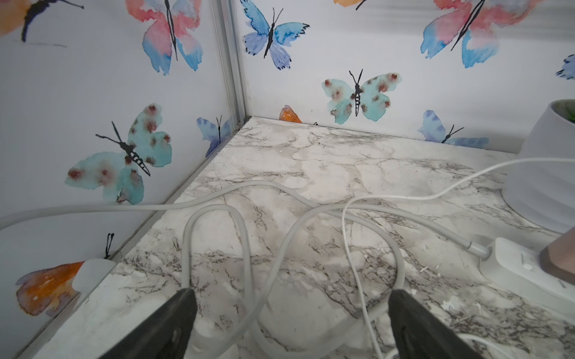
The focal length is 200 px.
how far apart the point at (355, 315) and the point at (302, 98)
Give it in mm. Just the number.
=> 412
Who's closer to the camera, the point at (355, 315) or the point at (166, 167)?
=> point at (355, 315)
How far back from the lens is the point at (334, 36)? Give it in mm. Just the number.
=> 381
is the camera less than 100mm away from the point at (406, 207)
Return a boolean.
=> false
